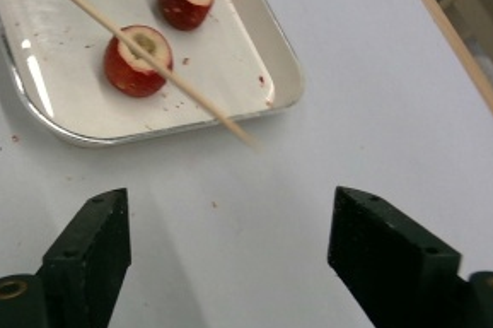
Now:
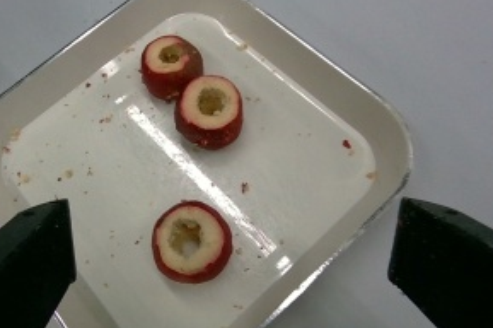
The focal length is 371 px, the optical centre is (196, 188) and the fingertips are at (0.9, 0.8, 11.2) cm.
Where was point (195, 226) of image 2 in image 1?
[149, 49]
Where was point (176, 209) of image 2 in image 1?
[143, 27]
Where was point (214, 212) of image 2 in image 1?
[169, 45]
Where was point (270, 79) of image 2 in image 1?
[229, 15]
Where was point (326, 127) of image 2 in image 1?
[253, 63]
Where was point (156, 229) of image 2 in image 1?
[120, 32]
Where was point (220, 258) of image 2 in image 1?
[162, 74]
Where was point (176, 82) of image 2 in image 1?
out of view
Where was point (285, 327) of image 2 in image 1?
[175, 159]
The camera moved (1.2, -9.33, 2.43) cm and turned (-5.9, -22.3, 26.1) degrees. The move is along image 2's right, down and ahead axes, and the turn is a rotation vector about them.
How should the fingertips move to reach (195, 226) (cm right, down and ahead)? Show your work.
Same point in image 1: (149, 49)
Lens distortion: small
With the camera's turn undone = (149, 49) rotated by (5.9, 22.3, -26.1) degrees = (223, 9)
Parallax in y = 9 - 226 = -217 px
Pixels from centre = 9 - 188 = -179 px
Depth = (focal length * move down - pixels from centre * move ahead) / parallax = (371 * (-9.33) - (-179) * 2.43) / (-217) = (-3461.43 - (-434.97)) / (-217) = -3026.46 / (-217) = 13.9 cm
Right of the camera = (x - centre x) * depth / focal length = (195 - 196) * 13.9 / 371 = 0.0 cm
Down from the camera = (y - centre y) * depth / focal length = (226 - 188) * 13.9 / 371 = 1.4 cm
Offset = (right, down, depth) - fingertips = (0.0, 1.4, 13.9) - (0.9, 0.8, 11.2) = (-0.9, 0.6, 2.7) cm
Between the fingers? no
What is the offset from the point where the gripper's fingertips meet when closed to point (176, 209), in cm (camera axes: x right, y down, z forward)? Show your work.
Same point in image 1: (143, 27)
Lens distortion: small
With the camera's turn undone = (143, 27) rotated by (5.9, 22.3, -26.1) degrees = (208, -8)
Parallax in y = -8 - 209 = -217 px
Pixels from centre = -8 - 188 = -196 px
Depth = (focal length * move down - pixels from centre * move ahead) / parallax = (371 * (-9.33) - (-196) * 2.43) / (-217) = (-3461.43 - (-476.28)) / (-217) = -2985.15 / (-217) = 13.8 cm
Right of the camera = (x - centre x) * depth / focal length = (176 - 196) * 13.8 / 371 = -0.7 cm
Down from the camera = (y - centre y) * depth / focal length = (209 - 188) * 13.8 / 371 = 0.8 cm
Offset = (right, down, depth) - fingertips = (-0.7, 0.8, 13.8) - (0.9, 0.8, 11.2) = (-1.6, 0.0, 2.6) cm
Between the fingers? no
